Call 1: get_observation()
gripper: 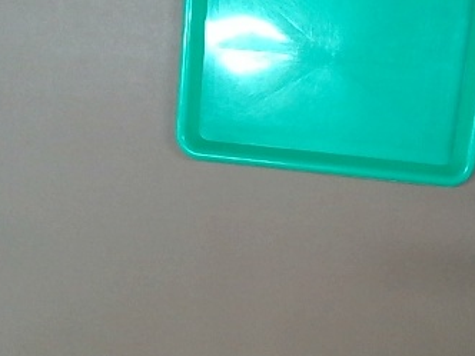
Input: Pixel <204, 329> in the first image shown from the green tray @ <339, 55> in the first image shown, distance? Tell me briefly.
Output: Approximately 37.3 cm.
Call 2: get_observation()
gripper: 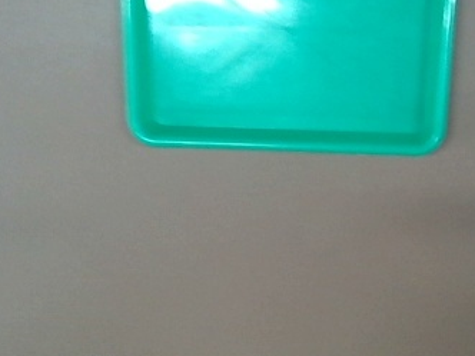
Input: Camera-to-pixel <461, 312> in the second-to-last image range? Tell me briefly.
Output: Approximately 64.1 cm.
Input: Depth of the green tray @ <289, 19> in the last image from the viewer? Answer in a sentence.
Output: That's 58.4 cm.
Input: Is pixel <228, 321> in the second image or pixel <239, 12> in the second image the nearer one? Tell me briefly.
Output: Pixel <239, 12> in the second image.
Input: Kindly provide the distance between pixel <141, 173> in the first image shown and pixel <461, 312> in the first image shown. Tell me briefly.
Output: Estimated: 42.2 cm.
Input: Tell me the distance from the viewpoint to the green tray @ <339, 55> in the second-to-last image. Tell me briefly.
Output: About 62.0 cm from the camera.
